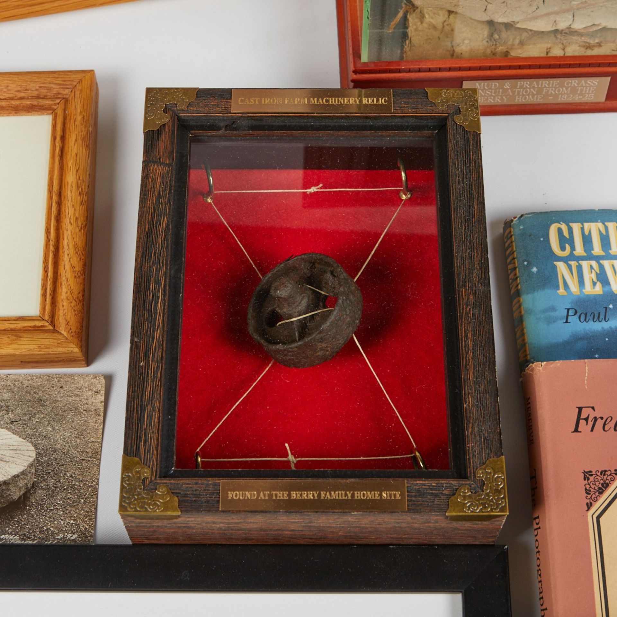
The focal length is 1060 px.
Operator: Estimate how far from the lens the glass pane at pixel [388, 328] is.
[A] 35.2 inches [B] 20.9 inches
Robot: B
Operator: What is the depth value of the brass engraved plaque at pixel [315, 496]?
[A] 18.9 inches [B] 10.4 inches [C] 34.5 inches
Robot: A
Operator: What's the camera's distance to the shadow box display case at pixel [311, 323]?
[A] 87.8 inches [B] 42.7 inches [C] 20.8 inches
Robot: C
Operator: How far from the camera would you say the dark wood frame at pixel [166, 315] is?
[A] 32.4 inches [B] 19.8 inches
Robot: B
